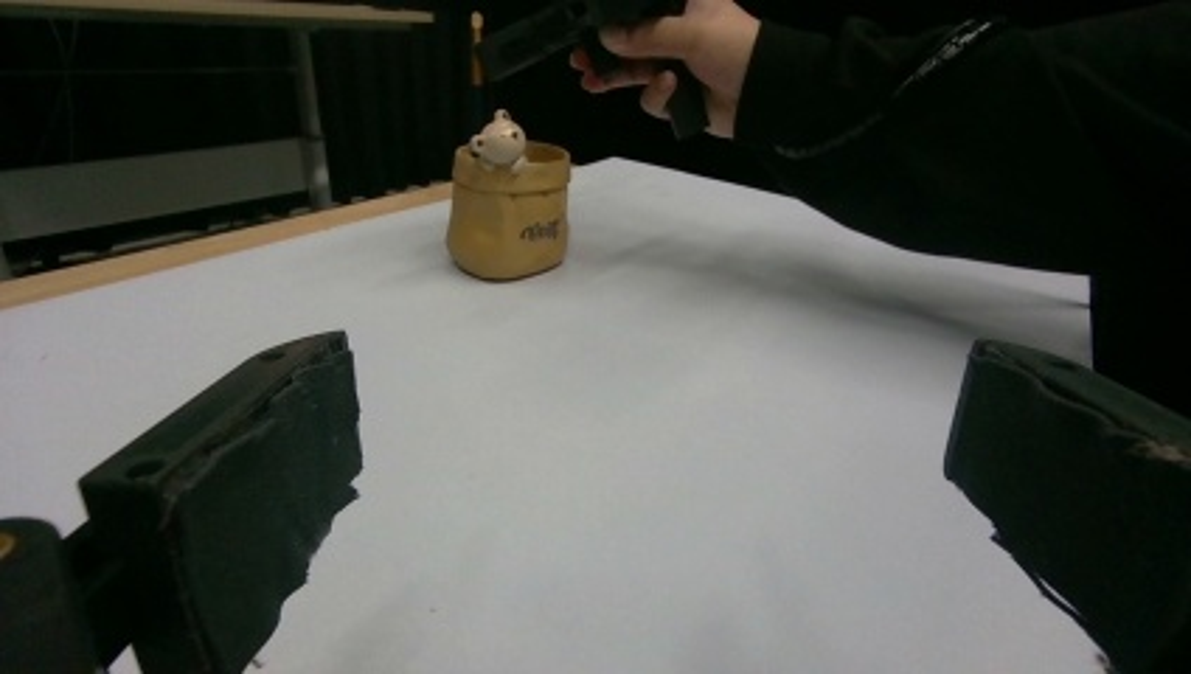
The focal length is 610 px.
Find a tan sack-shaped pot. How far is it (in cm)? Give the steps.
Location: (509, 231)
Endpoints: (453, 210), (566, 210)
Apparent size = 566 - 453 = 113 px
True size ≈ 7.5 cm
Depth = focal length · true size / apparent size = 610 · 7.5 / 113 = 40.5 cm
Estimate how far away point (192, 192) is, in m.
1.579
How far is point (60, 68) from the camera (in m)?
1.538
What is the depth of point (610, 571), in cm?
20.8
